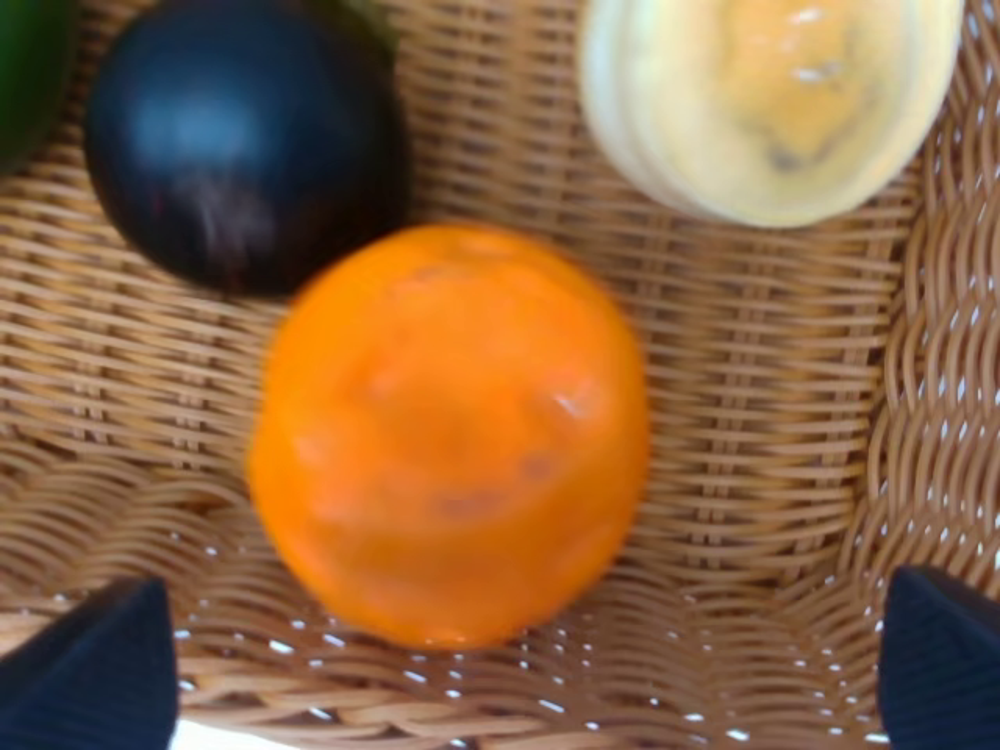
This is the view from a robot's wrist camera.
**Would moving the gripper 8 in in its pointing direction leave it still before the light tan basket seen at (817, 355)?**
no

**Does the green fruit seen at (39, 30) sit on the left-hand side of the gripper in this picture?**
yes

**Should you shift left or right to be lined up with the light tan basket seen at (817, 355)?**
right

**Tell me how much farther the gripper must advance to line up with the green fruit seen at (39, 30). No need to be exact.**
approx. 5 in

